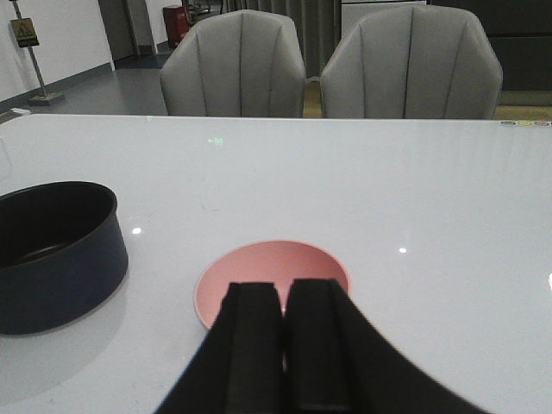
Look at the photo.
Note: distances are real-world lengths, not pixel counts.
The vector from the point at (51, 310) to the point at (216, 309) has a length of 167mm.
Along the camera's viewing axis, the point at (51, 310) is 412mm out.
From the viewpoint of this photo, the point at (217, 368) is 81mm away.
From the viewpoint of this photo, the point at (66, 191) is 520mm away.
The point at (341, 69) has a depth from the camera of 1198mm.
